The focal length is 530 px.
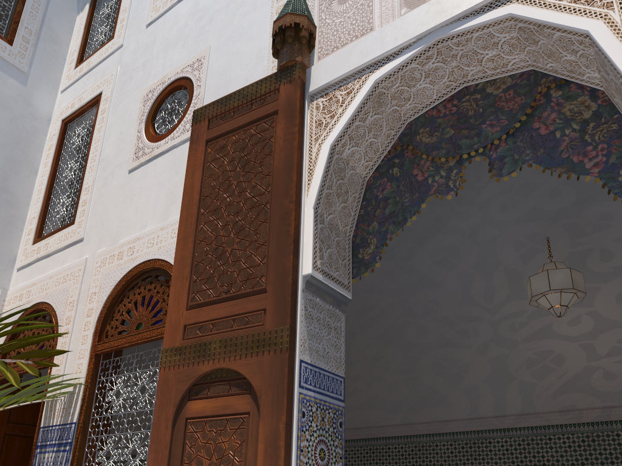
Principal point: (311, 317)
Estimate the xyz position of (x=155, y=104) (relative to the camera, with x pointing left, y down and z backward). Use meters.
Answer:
(0.85, -1.16, -2.91)

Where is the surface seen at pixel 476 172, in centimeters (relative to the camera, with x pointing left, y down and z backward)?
(-133, -116, -427)

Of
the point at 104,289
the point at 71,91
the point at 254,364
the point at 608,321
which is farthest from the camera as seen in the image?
the point at 71,91

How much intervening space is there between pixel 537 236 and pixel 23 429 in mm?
3567

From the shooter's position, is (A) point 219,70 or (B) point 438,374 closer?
(A) point 219,70

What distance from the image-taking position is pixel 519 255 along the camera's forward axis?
384 centimetres

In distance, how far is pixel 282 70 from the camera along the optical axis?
7.12ft

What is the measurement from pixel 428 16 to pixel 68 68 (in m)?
3.05

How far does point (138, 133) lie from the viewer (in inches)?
114

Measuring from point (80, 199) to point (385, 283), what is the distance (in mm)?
2433

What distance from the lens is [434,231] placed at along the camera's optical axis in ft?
14.2

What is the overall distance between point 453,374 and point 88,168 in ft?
9.12

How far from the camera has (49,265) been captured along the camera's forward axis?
307 centimetres

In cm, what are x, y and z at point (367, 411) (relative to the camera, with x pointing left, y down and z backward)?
(-45, 75, -419)

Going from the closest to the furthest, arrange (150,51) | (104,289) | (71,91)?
(104,289) < (150,51) < (71,91)

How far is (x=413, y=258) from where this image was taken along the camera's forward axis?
438 centimetres

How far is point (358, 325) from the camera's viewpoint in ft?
14.8

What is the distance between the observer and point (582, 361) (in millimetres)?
3382

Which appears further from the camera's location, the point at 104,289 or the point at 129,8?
the point at 129,8

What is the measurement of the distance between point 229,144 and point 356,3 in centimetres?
75

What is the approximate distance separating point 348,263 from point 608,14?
1091 mm

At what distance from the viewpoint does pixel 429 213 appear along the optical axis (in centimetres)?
442
